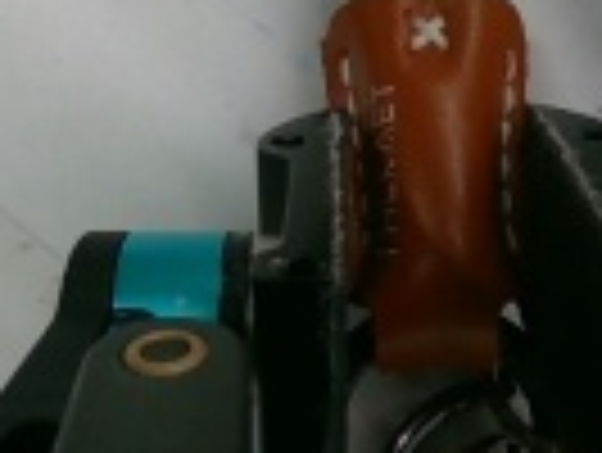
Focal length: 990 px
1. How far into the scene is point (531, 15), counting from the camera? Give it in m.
0.117 metres.
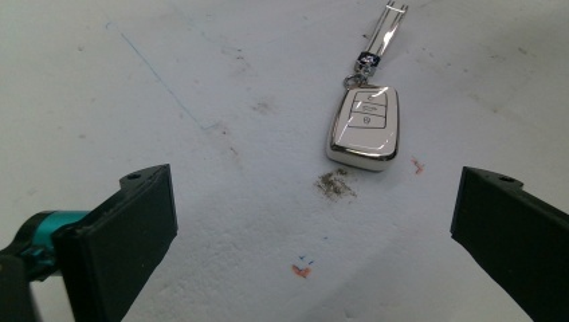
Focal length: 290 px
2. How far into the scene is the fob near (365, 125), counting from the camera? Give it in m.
0.176 metres.
